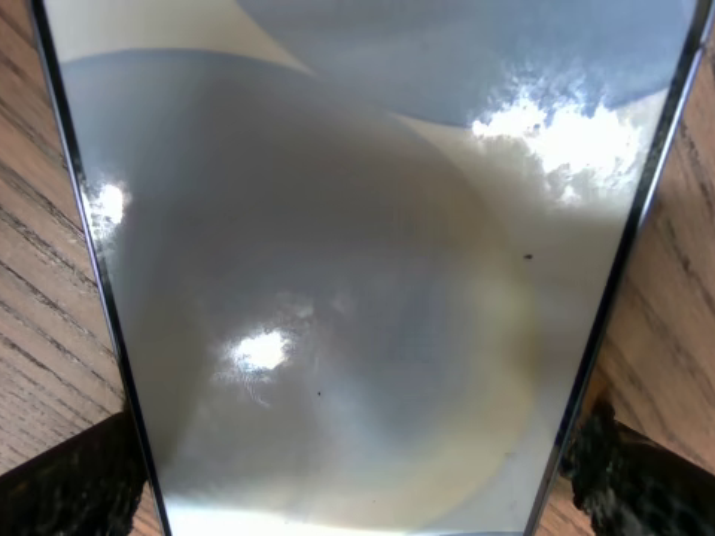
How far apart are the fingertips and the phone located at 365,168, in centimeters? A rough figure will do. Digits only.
5

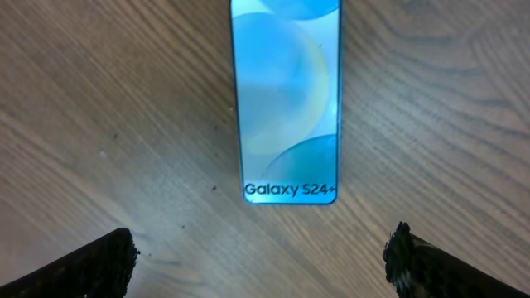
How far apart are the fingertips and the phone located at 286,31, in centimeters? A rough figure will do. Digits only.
14

